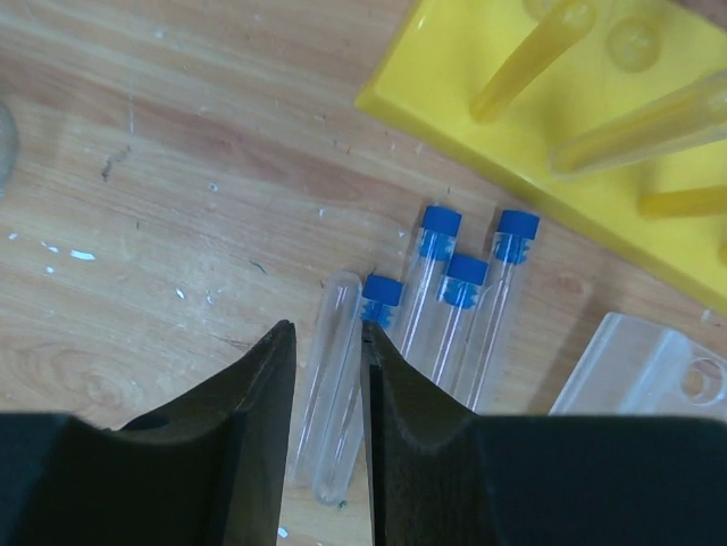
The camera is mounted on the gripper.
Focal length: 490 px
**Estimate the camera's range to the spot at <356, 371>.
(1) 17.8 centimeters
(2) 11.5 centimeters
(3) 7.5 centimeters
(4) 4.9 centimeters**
1

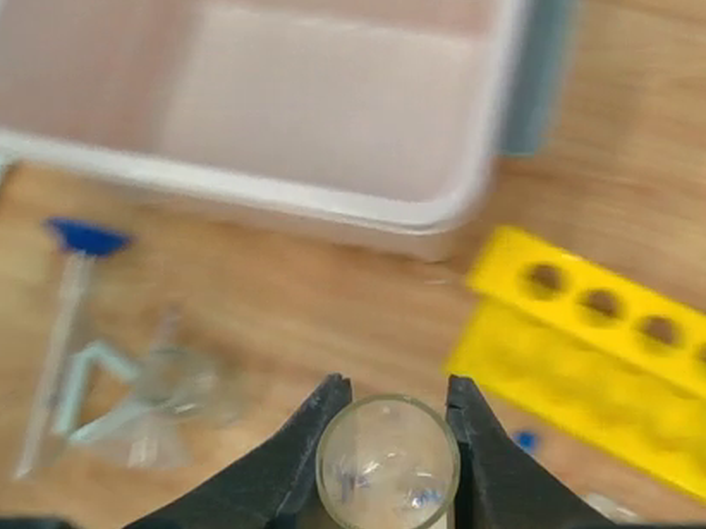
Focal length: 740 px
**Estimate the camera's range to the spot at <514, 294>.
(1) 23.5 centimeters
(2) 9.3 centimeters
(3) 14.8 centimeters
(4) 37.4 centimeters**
4

